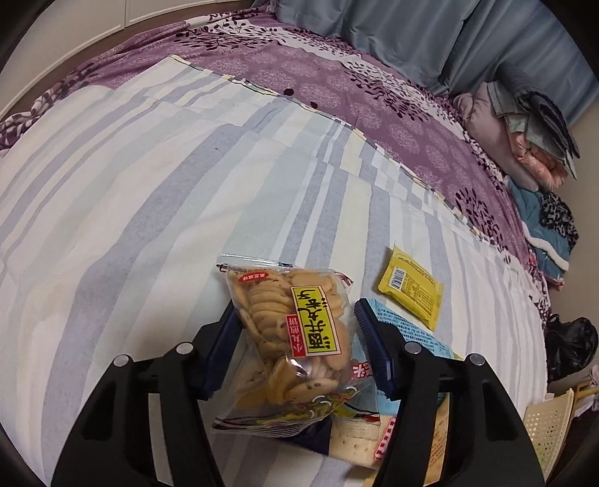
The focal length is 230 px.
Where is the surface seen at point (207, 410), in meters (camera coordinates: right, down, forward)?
(-0.052, 0.096, 0.102)

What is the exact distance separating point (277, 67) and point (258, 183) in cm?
45.4

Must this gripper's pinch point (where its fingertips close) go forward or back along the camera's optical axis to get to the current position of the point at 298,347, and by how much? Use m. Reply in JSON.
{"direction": "back", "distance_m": 0.043}

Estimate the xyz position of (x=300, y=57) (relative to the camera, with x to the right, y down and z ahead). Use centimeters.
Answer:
(1.1, -55.7, 51.3)

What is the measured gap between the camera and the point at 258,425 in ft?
0.252

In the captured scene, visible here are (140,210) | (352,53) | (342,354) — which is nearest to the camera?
(342,354)

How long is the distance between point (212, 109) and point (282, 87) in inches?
7.49

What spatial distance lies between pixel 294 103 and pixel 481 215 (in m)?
0.556

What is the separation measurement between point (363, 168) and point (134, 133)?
0.315 meters

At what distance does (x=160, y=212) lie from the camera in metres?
0.154

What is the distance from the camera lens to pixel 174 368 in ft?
0.204

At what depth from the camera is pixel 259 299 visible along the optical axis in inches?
4.23

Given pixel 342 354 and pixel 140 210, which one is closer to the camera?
pixel 342 354

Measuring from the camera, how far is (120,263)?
4.84 inches

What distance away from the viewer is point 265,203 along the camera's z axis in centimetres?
19.2

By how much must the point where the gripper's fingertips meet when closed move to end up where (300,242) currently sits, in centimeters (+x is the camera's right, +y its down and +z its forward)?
(0.3, -3.7, 5.3)

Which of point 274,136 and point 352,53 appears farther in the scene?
point 352,53

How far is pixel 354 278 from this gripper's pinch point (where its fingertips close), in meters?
0.071

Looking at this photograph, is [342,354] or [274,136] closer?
[342,354]

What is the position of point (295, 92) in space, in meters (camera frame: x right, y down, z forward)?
(-0.003, -0.323, 0.409)

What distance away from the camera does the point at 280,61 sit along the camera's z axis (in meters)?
0.464

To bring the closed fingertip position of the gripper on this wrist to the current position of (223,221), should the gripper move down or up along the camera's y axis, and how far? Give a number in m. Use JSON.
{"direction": "up", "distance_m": 0.053}

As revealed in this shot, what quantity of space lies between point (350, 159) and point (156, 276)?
0.312 meters

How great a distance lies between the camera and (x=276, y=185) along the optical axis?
0.683 feet

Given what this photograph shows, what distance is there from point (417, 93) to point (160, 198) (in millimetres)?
1031

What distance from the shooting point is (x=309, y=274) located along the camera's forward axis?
0.125 metres

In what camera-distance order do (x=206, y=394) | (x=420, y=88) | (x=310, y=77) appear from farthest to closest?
1. (x=420, y=88)
2. (x=310, y=77)
3. (x=206, y=394)
